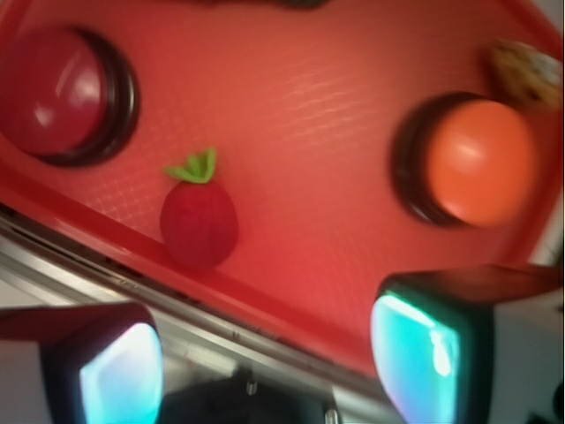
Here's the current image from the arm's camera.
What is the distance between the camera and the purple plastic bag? no purple plastic bag in this image
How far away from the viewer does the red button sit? around 14.2 cm
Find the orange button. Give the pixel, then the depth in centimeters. (468, 159), 15.6 cm
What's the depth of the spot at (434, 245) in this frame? around 20.0 cm
